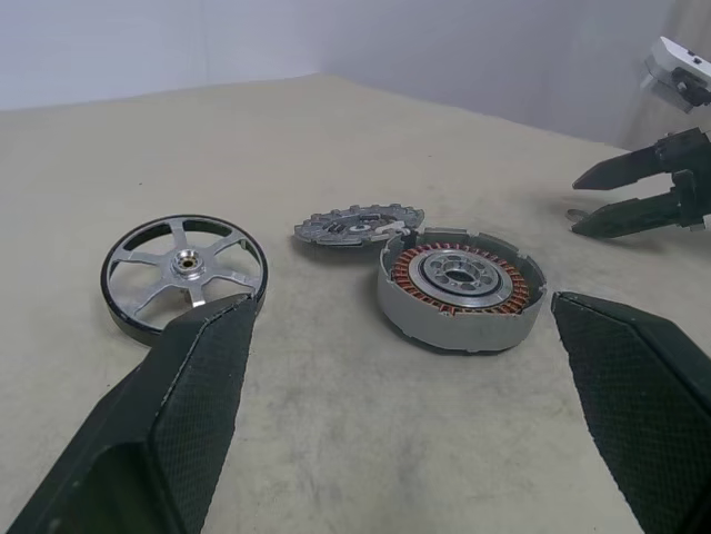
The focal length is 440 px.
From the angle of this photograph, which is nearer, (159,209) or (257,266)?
(257,266)

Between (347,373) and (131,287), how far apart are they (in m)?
0.126

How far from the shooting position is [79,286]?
0.771ft

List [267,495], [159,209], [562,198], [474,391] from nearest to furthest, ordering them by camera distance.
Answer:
[267,495] → [474,391] → [159,209] → [562,198]

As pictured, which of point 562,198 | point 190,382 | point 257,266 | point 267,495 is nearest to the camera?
point 190,382

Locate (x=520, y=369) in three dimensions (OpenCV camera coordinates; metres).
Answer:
(0.081, 0.050, 0.215)

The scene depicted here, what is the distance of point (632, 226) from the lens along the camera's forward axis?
321 millimetres

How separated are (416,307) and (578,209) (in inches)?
9.28

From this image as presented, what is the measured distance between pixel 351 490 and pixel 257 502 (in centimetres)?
3.4

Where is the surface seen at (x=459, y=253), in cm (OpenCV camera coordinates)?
(6.1, -0.9, 26.0)

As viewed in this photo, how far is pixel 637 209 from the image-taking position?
318mm

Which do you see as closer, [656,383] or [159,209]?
[656,383]

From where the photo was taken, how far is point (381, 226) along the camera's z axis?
0.924 feet

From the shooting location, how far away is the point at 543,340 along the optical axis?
23.3 centimetres

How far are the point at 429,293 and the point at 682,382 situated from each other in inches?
6.45

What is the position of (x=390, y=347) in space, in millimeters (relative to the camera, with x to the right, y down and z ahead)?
(17, 40, 224)

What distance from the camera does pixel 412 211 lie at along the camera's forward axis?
0.301 metres

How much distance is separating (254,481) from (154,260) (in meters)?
0.123

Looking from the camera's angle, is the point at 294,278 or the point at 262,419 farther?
the point at 294,278

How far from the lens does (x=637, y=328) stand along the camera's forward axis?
73 millimetres

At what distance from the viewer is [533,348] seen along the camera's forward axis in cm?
22.7

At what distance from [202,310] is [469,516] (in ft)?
0.417

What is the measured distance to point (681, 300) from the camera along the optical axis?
0.268 meters
